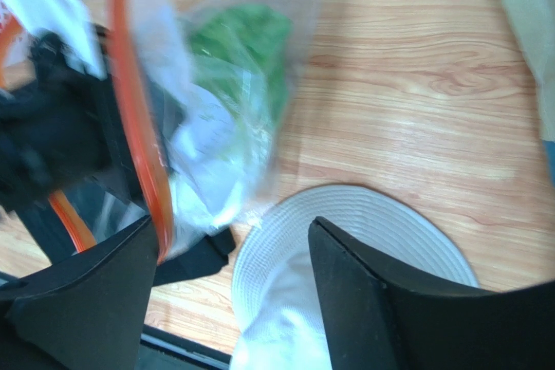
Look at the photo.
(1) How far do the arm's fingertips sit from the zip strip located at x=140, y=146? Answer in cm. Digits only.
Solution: 5.2
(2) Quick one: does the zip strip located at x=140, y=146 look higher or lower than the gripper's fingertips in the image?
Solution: higher
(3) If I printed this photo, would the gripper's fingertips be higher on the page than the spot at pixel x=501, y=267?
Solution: yes
